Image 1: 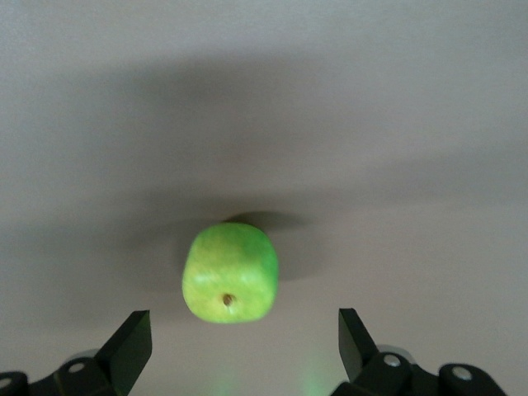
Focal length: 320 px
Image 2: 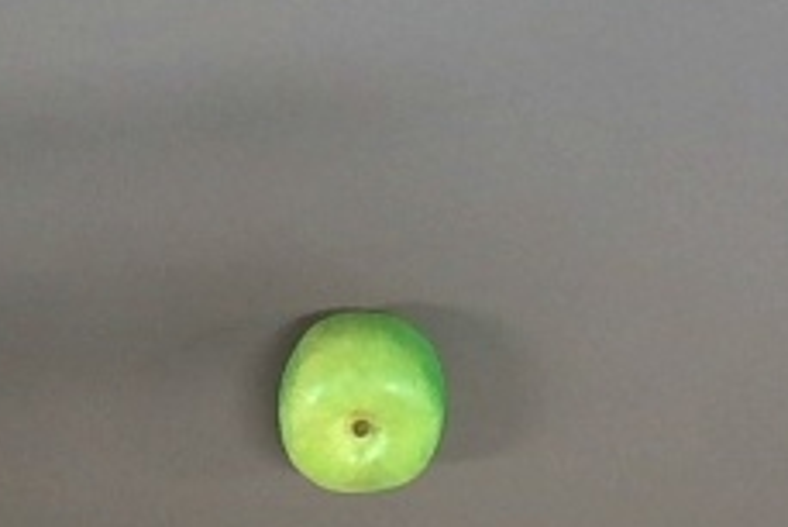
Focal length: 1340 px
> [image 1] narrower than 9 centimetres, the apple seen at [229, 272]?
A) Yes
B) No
A
